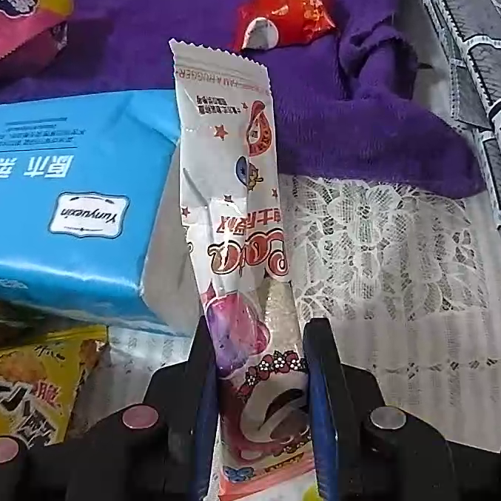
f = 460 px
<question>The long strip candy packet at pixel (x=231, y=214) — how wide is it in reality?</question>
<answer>2.1 centimeters</answer>
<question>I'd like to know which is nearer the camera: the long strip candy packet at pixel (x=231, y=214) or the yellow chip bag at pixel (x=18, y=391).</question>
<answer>the long strip candy packet</answer>
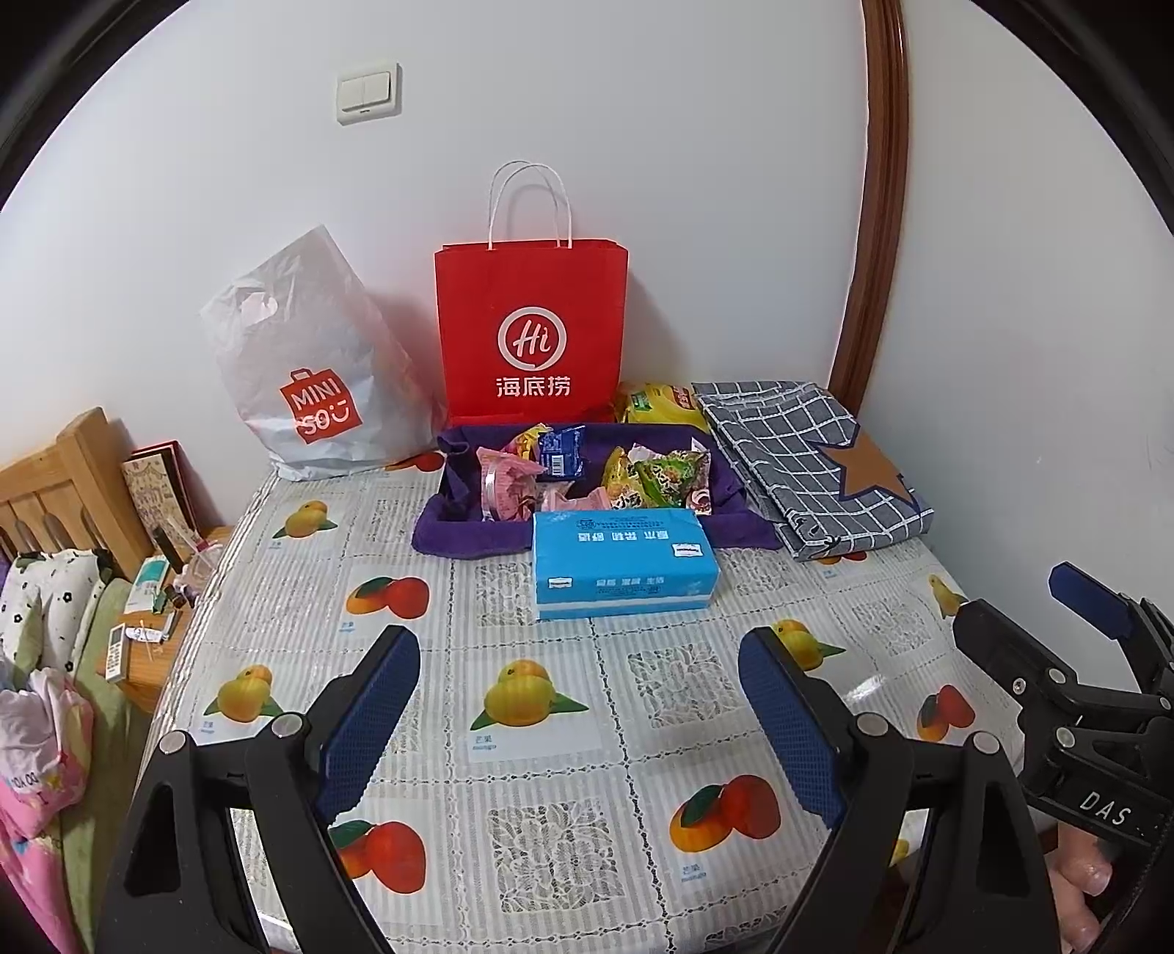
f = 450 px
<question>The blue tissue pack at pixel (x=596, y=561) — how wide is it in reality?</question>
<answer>9.2 centimeters</answer>
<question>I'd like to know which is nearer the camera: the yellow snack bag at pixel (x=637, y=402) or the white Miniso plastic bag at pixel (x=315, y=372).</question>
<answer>the white Miniso plastic bag</answer>
